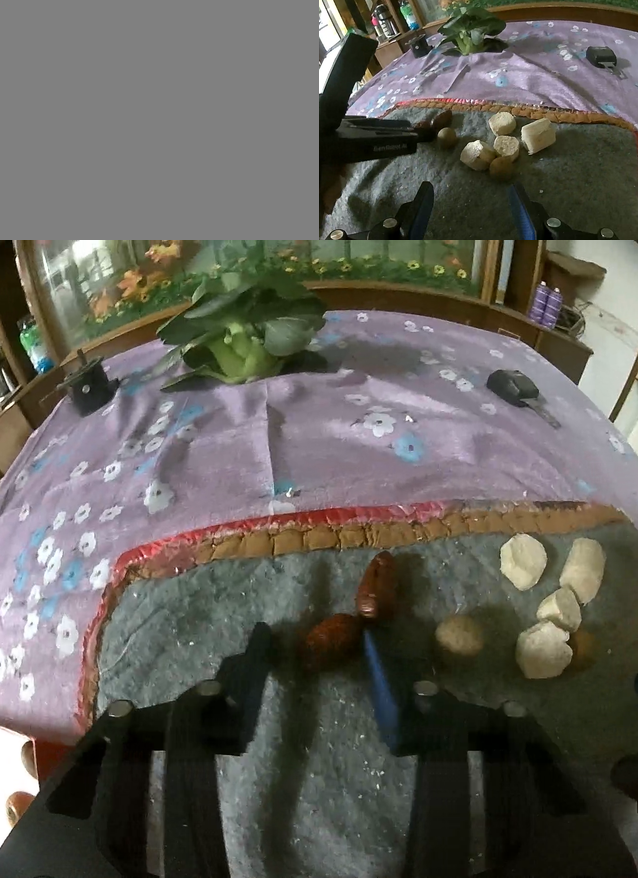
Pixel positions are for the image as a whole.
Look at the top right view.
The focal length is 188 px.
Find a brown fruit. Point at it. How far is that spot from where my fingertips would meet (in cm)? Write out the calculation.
Where the fingertips would meet: at (469, 190), depth ≈ 12.9 cm
Brown fruit: at (502, 166), depth ≈ 15.8 cm
Forward = object depth − fingertip depth = 15.8 − 12.9 = 2.9 cm
Right of the fingertips ≈ 2.8 cm
Down from the fingertips ≈ -1.3 cm
Distance = √(forward² + right² + down²) = √(2.9² + 2.8² + (-1.3)²) = 4.2 cm
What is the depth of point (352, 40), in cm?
10.7
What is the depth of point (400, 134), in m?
0.152
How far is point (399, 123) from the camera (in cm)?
23.5
